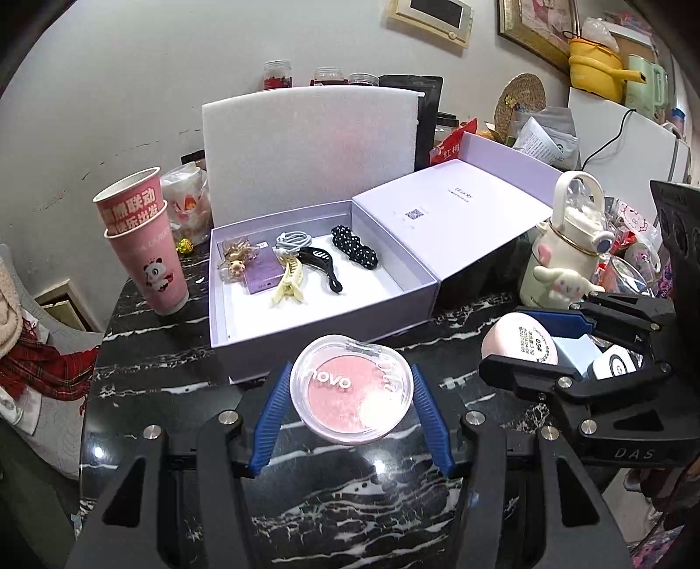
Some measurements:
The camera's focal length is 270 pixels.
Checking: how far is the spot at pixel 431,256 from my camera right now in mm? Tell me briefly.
About 279 mm from the camera.
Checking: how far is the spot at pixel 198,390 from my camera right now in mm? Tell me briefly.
About 224 mm from the camera.
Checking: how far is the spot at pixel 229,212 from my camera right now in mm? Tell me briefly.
About 389 mm from the camera.
